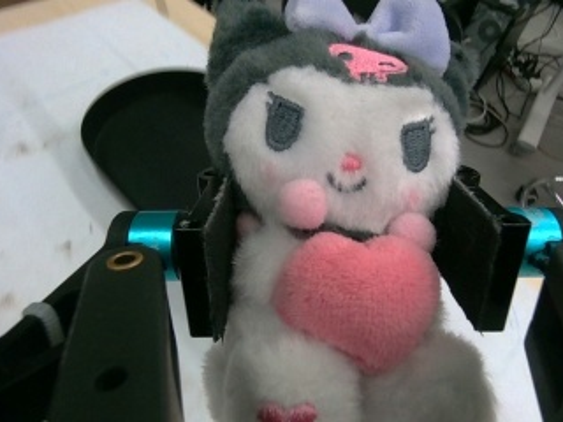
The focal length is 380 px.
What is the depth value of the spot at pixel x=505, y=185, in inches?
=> 49.6
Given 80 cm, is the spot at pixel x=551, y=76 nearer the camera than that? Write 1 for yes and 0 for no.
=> 0
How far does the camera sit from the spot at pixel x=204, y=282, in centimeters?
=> 8.2
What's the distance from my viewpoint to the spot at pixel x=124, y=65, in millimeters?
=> 436
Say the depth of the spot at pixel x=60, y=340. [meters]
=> 0.071
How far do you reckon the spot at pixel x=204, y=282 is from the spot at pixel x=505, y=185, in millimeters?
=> 1420
